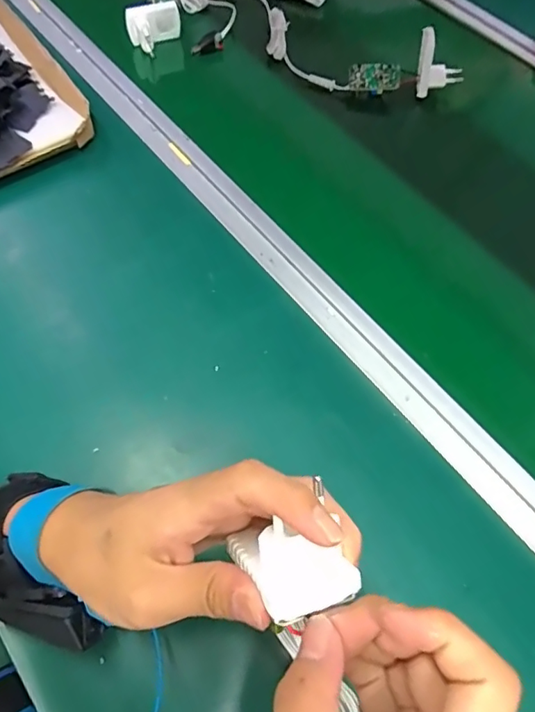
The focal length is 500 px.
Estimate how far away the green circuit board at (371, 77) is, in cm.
56.2
